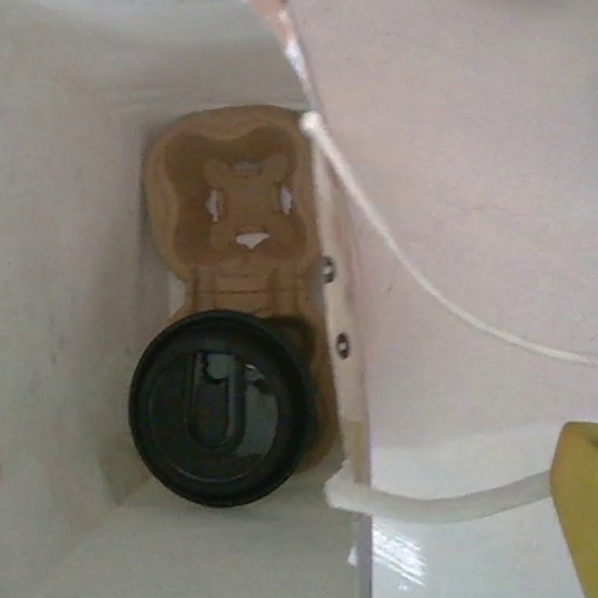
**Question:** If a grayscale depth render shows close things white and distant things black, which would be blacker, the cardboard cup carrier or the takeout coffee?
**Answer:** the cardboard cup carrier

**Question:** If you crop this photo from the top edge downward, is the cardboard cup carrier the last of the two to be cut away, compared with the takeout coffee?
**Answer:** no

